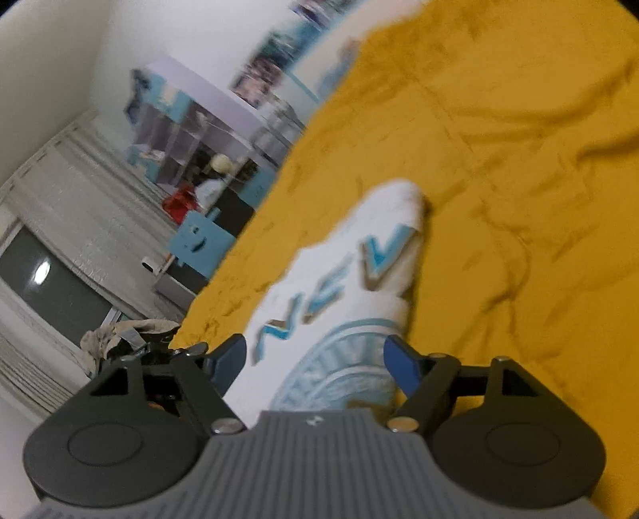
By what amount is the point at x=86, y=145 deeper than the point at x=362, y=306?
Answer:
6.3 ft
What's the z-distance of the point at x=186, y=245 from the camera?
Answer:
6.2 ft
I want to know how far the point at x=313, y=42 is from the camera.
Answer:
4.9 ft
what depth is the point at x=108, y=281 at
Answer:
6.7 ft
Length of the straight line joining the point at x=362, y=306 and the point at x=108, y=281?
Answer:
8.3 ft
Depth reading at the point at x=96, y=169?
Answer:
7.2 ft
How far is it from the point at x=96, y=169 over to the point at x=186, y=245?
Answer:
5.0 ft
